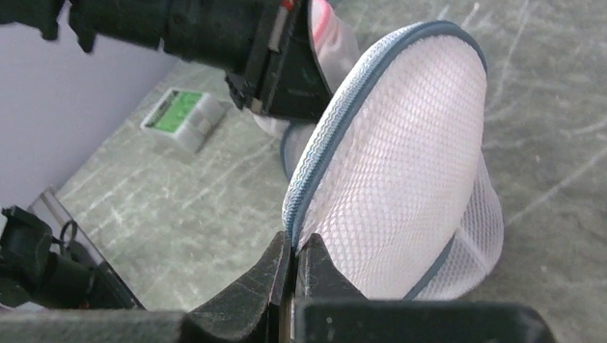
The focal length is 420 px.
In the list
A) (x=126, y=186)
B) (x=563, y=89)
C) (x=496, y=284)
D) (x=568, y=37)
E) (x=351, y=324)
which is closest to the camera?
(x=351, y=324)

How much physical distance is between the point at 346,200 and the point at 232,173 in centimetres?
43.3

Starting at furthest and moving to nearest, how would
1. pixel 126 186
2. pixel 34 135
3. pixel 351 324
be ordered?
pixel 34 135, pixel 126 186, pixel 351 324

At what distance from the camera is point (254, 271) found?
0.339 ft

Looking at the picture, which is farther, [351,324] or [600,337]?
[600,337]

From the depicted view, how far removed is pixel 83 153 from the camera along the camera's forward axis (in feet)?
2.556

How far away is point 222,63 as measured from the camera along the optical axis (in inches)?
11.97

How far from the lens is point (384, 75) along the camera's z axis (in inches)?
5.64

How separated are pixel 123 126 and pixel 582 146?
70.6cm

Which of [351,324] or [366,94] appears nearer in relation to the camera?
[351,324]

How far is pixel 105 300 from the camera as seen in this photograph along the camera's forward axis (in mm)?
517

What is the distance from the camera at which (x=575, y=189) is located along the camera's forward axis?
1.129 feet

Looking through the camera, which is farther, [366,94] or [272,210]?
[272,210]

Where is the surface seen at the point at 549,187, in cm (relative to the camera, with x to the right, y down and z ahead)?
(21.4, 1.4, 35.5)

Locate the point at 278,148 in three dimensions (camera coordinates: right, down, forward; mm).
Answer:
(-32, -29, 545)

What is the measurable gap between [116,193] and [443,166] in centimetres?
59.6

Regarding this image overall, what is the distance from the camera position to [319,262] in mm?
109

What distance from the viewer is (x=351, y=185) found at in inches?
5.44

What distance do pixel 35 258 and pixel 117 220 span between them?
0.156m

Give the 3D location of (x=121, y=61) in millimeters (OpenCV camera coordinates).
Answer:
(-328, -198, 771)

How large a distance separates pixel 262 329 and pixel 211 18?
0.258 m

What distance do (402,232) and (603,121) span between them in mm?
314

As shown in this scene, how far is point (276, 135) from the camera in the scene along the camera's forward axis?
50.3 centimetres
